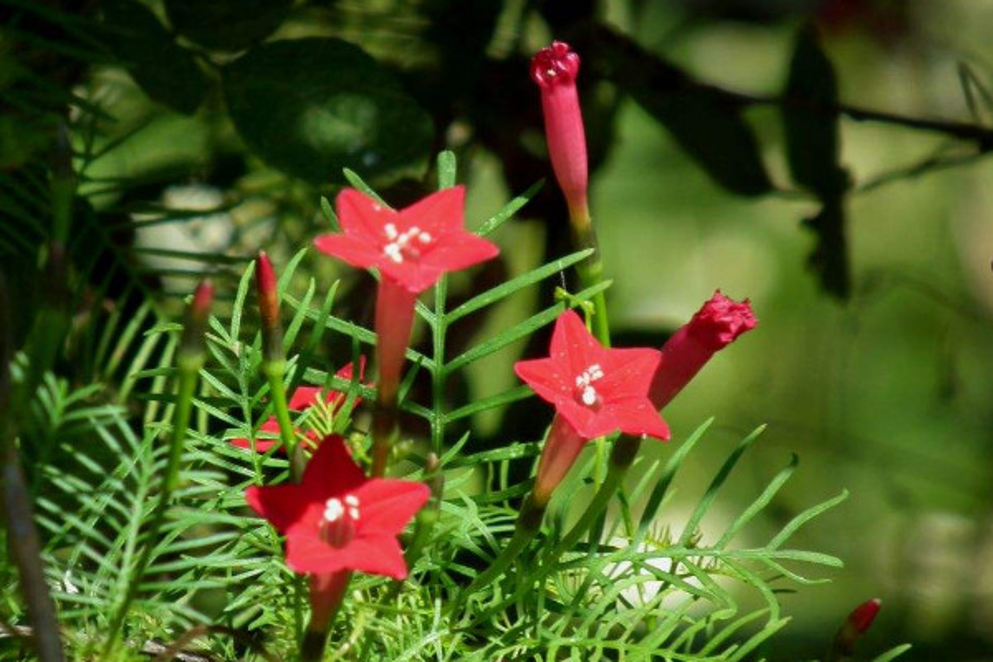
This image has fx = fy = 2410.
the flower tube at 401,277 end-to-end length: 0.029 m
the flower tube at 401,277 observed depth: 0.247 m
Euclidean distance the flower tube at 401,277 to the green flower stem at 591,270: 0.051 m
